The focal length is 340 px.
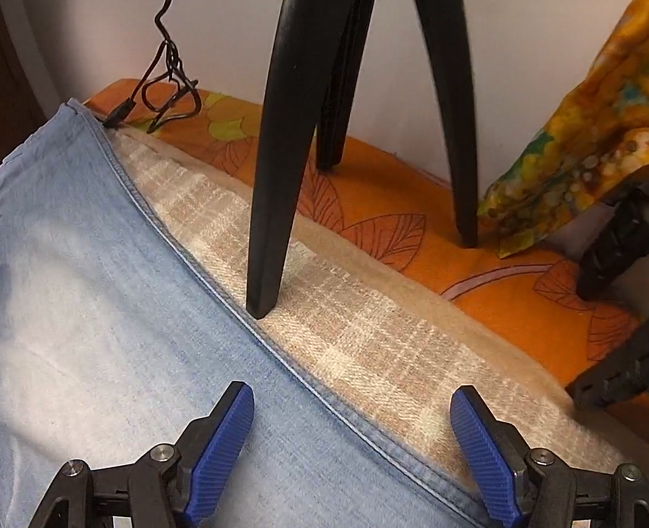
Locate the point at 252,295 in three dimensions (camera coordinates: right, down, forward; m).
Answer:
(-0.032, 0.014, 0.148)

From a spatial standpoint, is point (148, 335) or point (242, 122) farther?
point (242, 122)

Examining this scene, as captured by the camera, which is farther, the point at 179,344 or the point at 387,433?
the point at 179,344

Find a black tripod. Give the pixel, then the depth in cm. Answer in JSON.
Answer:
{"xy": [347, 82], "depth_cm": 14.2}

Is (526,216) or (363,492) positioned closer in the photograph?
(363,492)

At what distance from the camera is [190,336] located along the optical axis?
0.149m

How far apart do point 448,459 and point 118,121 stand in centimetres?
37.3

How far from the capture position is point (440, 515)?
0.100m

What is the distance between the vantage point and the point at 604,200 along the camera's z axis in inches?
4.70

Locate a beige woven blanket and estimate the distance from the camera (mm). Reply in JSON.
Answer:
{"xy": [347, 333], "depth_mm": 146}

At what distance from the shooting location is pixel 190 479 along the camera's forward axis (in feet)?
0.207

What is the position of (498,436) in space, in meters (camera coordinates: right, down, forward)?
(0.048, 0.048, 0.076)

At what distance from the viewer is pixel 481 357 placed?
0.445ft

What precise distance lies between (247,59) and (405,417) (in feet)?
0.858

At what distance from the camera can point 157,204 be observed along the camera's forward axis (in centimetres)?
20.0

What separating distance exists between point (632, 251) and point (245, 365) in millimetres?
186

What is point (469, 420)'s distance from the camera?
0.093 m

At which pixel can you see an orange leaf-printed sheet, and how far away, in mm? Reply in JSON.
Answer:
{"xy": [401, 224], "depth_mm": 178}

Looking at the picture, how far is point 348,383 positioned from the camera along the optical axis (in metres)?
0.134

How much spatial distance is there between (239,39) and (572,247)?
0.881 ft
